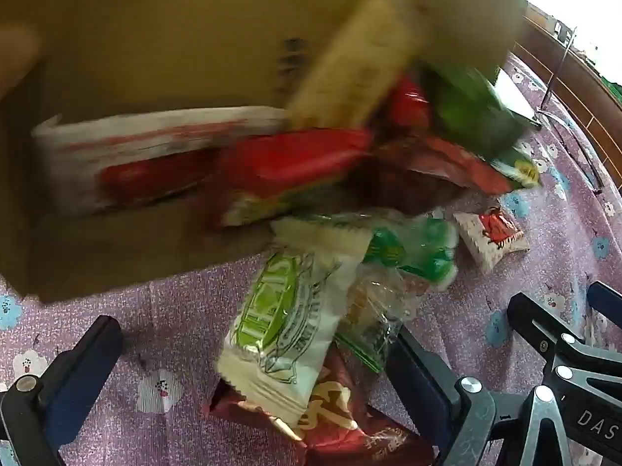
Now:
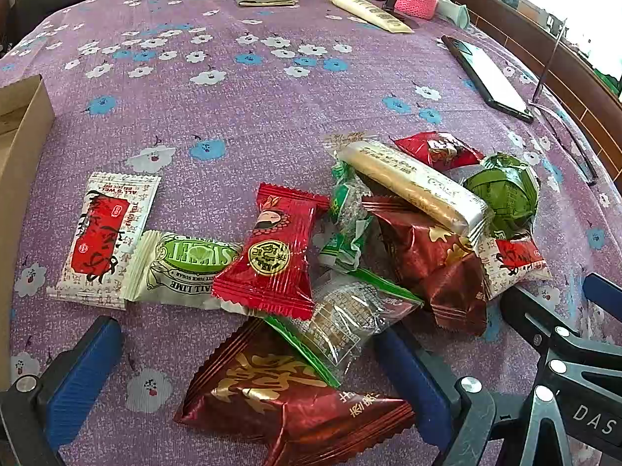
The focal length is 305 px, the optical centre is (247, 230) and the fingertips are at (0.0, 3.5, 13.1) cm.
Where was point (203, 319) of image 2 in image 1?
[216, 320]
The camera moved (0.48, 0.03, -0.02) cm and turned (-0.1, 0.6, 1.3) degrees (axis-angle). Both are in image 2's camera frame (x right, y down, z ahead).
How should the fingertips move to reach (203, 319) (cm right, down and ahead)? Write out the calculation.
Match in image 1: (216, 320)
Lens distortion: small
Without the rotation = (216, 320) rotated by (0.1, -0.6, -1.3) degrees = (215, 320)
Disparity in x = 215 - 203 = 12 px
Pixels from centre = 215 - 247 = -32 px
Depth = (focal length · move right - pixels from centre · move ahead) / disparity = (305 · 0.48 - (-32) · (-0.02)) / 12 = (146.4 - 0.64) / 12 = 145.76 / 12 = 12.1 cm
Right of the camera = (x - centre x) · depth / focal length = (203 - 247) · 12.1 / 305 = -1.7 cm
Down from the camera = (y - centre y) · depth / focal length = (319 - 230) · 12.1 / 305 = 3.5 cm
From the fingertips = (right, down, depth) - fingertips = (-1.7, 3.5, 12.1) - (0.0, 3.5, 13.1) = (-1.7, 0.0, -1.0) cm
Between the fingers? yes
